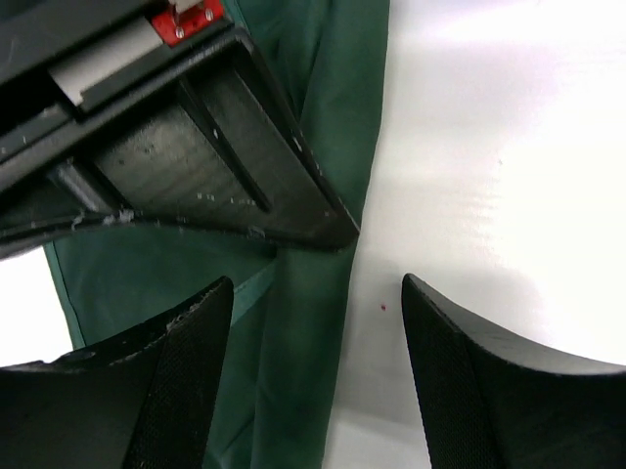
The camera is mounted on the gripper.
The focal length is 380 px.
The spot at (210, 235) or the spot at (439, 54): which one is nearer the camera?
spot at (439, 54)
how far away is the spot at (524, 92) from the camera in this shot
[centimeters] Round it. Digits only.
14
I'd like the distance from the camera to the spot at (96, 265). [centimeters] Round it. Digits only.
24
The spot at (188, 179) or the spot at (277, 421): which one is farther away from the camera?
spot at (277, 421)
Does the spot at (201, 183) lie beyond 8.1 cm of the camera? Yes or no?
Yes
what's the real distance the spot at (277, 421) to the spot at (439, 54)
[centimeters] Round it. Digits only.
17
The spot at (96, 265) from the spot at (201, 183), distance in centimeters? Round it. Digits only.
16
